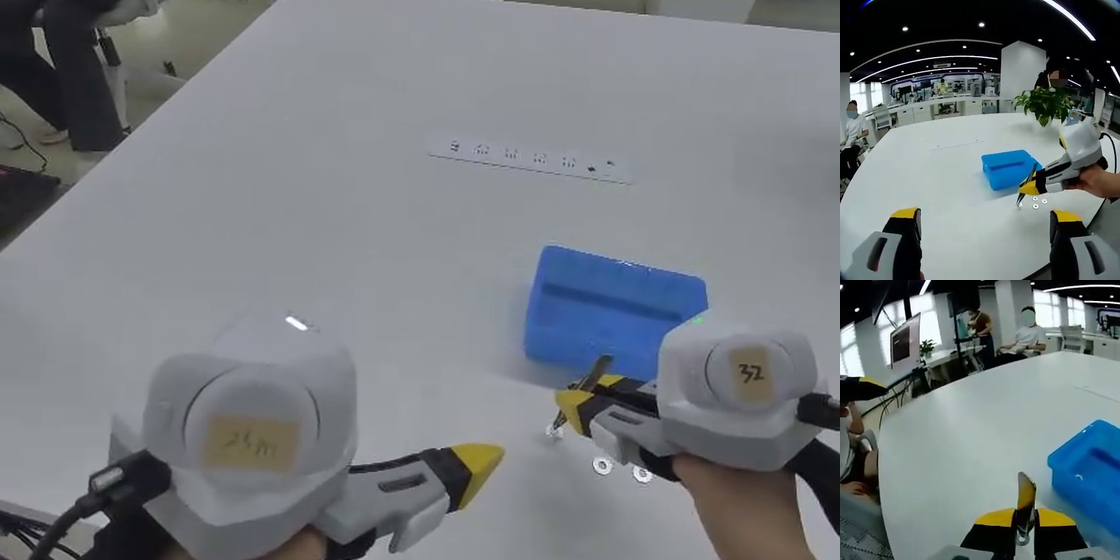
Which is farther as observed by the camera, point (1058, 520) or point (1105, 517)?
point (1105, 517)

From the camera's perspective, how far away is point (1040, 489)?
19.2 cm

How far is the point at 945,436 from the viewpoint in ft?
1.18

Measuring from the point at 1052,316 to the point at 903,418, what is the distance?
530.6cm

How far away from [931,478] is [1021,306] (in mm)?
3724

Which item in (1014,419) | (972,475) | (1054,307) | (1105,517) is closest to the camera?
(1105,517)

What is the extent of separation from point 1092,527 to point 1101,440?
0.439ft

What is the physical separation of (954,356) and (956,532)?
1.99 metres

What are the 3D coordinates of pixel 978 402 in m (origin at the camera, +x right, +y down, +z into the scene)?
(-0.005, -0.051, 0.470)

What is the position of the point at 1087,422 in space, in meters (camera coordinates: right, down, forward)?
(0.214, 0.003, 0.280)

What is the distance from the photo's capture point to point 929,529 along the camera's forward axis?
180 millimetres

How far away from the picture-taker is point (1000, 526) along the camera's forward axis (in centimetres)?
7.4

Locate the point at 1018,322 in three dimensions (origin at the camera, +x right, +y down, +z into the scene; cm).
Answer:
(69.2, -210.6, 299.9)

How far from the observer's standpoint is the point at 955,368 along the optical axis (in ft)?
8.12

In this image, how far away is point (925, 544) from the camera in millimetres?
160

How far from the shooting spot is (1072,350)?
2.19 metres

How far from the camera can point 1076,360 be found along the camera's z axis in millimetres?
709

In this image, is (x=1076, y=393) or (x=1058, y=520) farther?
(x=1076, y=393)

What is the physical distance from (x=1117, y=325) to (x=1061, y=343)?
2.48 m

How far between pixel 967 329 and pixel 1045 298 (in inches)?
158.23

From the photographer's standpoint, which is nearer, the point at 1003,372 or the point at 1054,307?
the point at 1003,372

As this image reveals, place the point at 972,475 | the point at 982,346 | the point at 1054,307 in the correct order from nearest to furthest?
the point at 972,475 → the point at 982,346 → the point at 1054,307

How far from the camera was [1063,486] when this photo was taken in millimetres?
164
